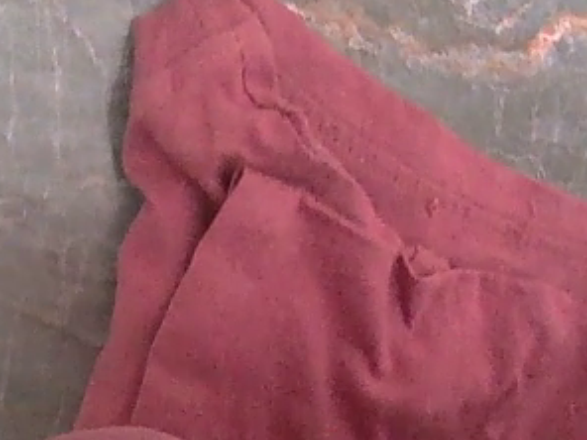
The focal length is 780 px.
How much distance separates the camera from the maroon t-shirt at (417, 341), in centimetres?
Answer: Approximately 25.0 cm.
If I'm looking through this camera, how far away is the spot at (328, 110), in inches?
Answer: Around 8.9 in.
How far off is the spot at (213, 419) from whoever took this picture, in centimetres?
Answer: It's 21.6 cm away.
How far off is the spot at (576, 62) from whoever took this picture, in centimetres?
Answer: The camera is 26.8 cm from the spot at (576, 62).
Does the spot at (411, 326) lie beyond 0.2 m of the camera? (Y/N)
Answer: Y.
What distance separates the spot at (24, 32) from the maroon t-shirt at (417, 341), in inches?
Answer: Straight line: 5.8 in.
